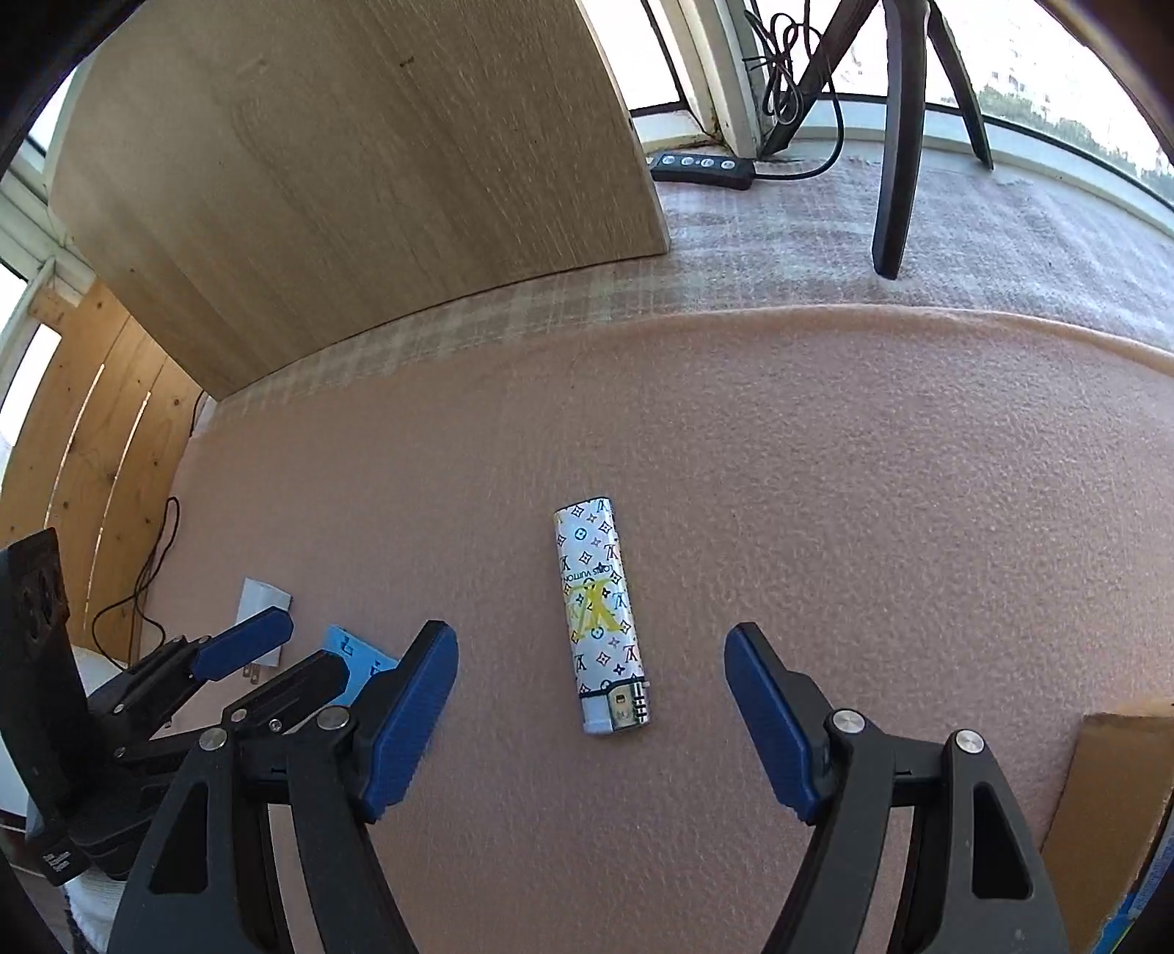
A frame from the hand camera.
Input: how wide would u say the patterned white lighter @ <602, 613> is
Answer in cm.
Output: 2.3 centimetres
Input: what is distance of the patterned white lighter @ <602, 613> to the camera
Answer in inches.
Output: 5.8 inches
